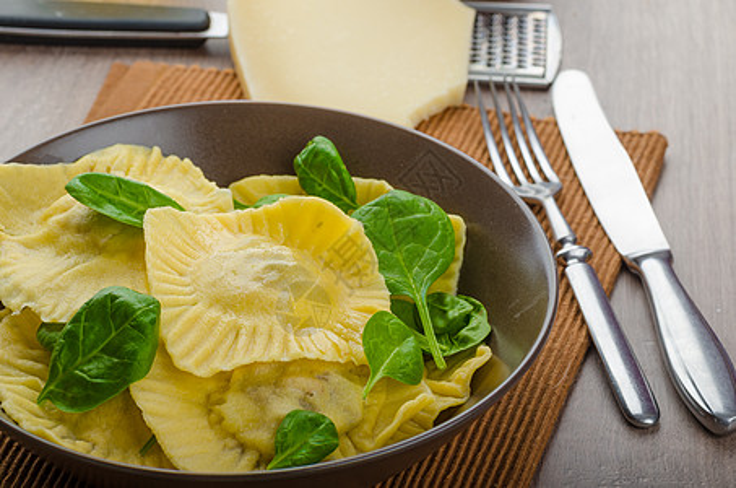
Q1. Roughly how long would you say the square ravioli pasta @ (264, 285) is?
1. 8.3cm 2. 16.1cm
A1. 1

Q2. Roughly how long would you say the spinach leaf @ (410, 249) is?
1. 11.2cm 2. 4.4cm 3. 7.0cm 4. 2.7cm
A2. 3

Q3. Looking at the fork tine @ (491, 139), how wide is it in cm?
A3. 0.4cm

